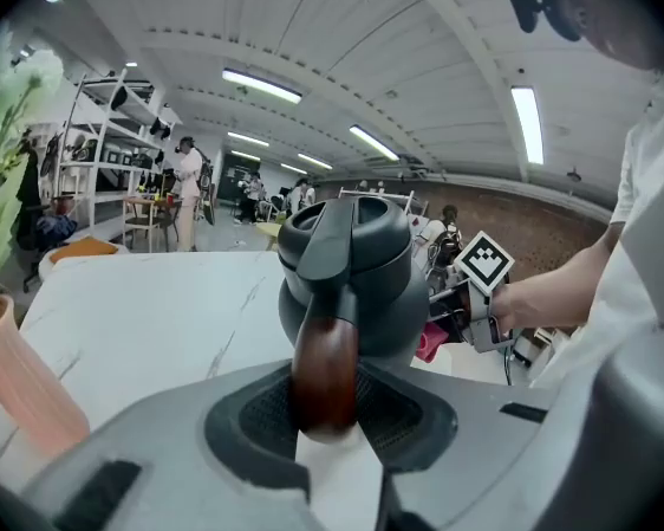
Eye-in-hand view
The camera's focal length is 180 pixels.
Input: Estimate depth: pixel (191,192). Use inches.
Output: The depth is 70 inches.
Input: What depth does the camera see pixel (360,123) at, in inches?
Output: Estimated at 118 inches.
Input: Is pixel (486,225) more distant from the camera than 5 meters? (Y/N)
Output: N.
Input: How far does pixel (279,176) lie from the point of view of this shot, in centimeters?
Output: About 500 centimeters from the camera.
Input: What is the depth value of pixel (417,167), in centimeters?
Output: About 371 centimeters from the camera.
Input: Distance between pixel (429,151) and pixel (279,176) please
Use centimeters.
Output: Around 409 centimeters, point to point.
